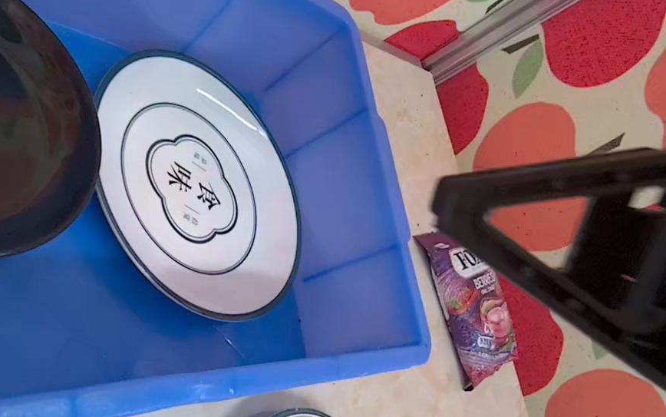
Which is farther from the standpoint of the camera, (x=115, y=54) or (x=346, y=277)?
(x=346, y=277)

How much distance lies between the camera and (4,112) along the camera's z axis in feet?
0.786

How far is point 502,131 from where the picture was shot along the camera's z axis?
0.826m

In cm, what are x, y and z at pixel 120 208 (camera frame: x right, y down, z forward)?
(-12.3, -0.1, 28.3)

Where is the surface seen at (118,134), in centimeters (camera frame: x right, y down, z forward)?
(-13.2, -4.3, 30.4)

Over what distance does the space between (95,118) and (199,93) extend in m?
0.114

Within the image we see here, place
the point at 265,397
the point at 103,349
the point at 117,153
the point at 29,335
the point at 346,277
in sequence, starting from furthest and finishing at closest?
1. the point at 346,277
2. the point at 265,397
3. the point at 117,153
4. the point at 103,349
5. the point at 29,335

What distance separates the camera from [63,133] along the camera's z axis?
259 mm

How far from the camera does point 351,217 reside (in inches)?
15.27

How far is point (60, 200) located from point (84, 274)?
4.4 cm

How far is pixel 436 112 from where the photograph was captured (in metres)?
0.778

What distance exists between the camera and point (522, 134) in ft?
2.670

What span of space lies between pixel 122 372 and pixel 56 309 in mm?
50

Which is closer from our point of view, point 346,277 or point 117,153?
point 117,153

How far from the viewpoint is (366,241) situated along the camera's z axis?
0.379 metres

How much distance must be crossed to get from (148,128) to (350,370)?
192 millimetres

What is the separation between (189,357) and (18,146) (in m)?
0.151

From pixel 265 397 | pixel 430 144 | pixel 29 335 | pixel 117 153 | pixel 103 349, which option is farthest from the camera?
pixel 430 144

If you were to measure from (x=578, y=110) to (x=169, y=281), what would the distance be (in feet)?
2.122

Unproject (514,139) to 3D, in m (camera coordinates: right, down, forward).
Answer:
(0.236, -0.080, 0.817)

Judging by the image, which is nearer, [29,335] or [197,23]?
[29,335]

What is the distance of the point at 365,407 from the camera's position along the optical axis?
17.43 inches

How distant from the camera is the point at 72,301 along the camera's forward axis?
0.253m
